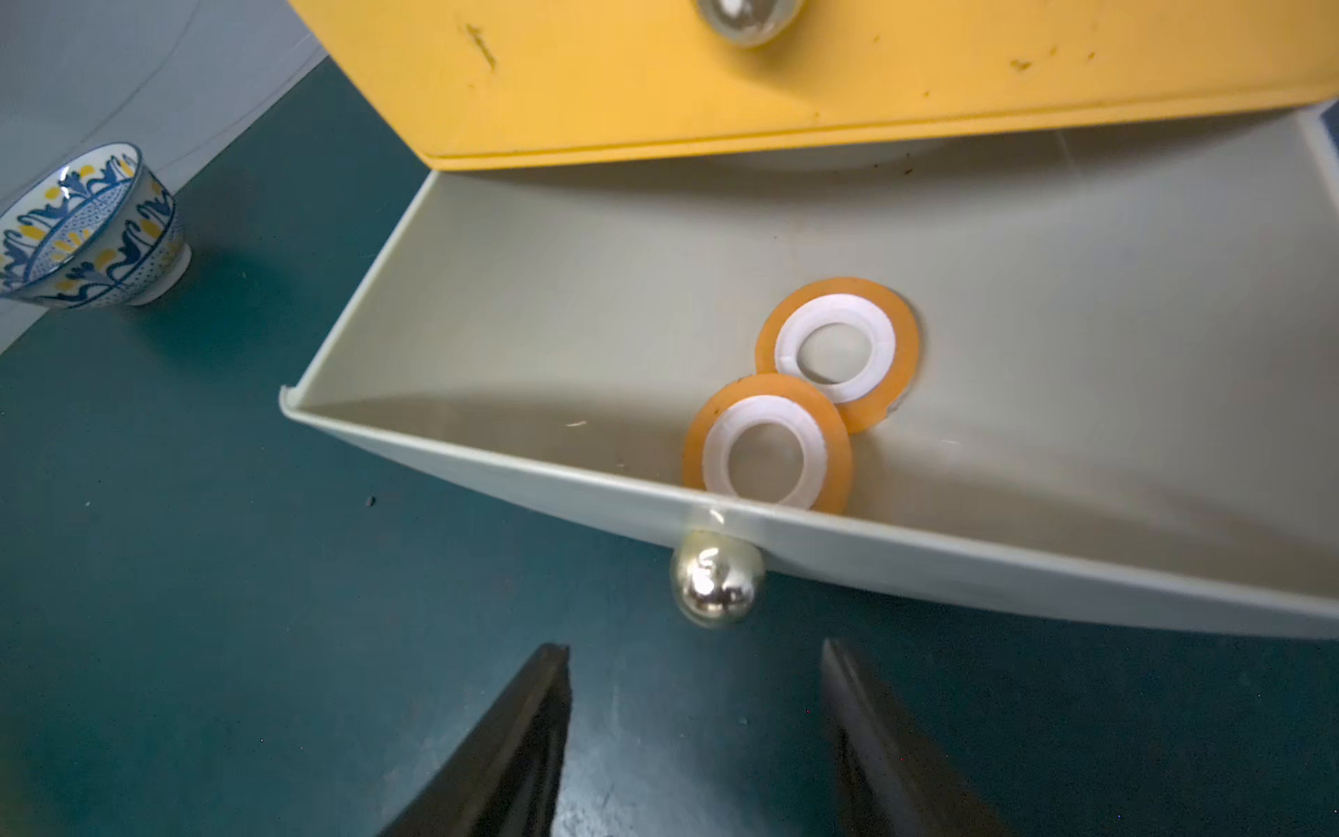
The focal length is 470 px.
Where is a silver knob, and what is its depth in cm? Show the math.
Position in the image: (717, 581)
Edge pixels: (672, 561), (756, 597)
Size in the image = √((756 − 672)² + (597 − 561)²) = 91 px
Actual size ≈ 2.1 cm
Depth = focal length × actual size / size in the image = 470 × 2.1 / 91 = 10.8 cm
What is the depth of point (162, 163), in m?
0.42
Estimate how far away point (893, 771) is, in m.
0.07
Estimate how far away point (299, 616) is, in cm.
20.2
